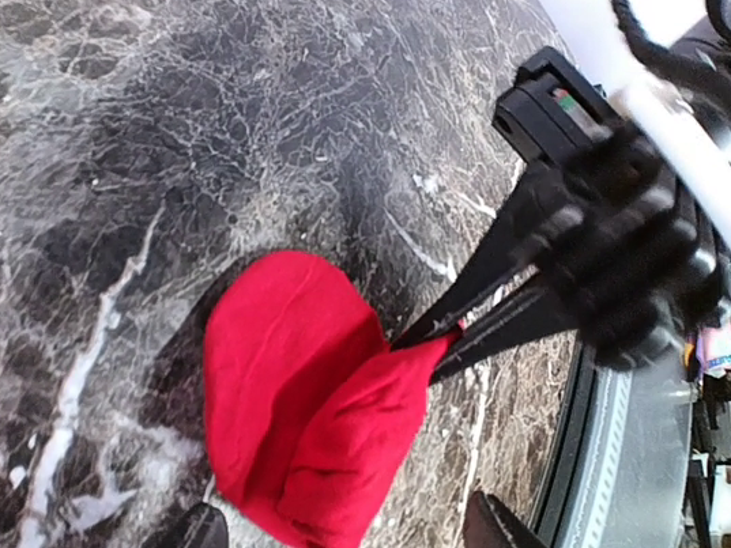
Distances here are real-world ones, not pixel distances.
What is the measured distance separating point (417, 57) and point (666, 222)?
225 millimetres

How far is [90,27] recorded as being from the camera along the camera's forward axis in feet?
0.390

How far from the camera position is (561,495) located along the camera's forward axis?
0.262m

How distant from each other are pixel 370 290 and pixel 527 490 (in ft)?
0.511

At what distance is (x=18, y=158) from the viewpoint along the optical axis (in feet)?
0.326

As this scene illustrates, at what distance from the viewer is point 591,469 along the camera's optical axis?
0.288 meters

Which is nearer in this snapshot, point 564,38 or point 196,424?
point 196,424

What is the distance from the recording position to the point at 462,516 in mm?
192

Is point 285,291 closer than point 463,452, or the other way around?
point 285,291

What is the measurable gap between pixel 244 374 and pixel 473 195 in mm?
170

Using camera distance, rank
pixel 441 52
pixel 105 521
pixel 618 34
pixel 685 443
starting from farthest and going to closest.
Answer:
1. pixel 685 443
2. pixel 618 34
3. pixel 441 52
4. pixel 105 521

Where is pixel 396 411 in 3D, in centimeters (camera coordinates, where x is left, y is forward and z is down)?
(-0.9, 13.3, 4.0)

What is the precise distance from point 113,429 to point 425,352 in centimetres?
9.3

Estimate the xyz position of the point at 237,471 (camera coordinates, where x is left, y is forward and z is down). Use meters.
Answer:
(0.035, 0.120, 0.056)

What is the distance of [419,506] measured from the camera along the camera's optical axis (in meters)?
0.175

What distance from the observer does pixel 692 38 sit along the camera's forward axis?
0.400 feet

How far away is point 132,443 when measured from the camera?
10.8 centimetres

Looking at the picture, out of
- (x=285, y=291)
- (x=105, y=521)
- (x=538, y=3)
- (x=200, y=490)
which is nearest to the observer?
(x=105, y=521)

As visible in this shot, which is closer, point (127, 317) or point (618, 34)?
point (127, 317)

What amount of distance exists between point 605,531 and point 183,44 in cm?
41.3

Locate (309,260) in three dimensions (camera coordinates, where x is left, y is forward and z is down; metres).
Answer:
(0.018, 0.150, -0.004)

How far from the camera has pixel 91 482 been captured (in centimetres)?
9.8

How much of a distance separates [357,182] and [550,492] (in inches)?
8.65
